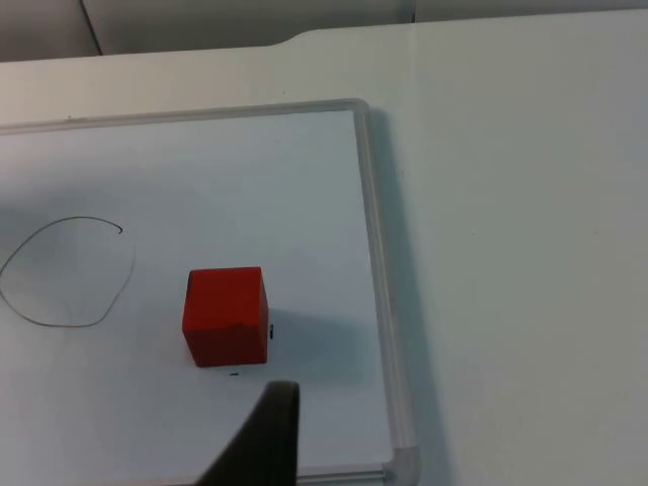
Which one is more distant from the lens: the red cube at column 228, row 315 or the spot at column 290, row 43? The spot at column 290, row 43
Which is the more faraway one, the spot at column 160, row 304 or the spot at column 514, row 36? The spot at column 514, row 36
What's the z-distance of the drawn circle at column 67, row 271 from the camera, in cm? 50.2 cm
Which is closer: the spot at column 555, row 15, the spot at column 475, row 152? The spot at column 475, row 152
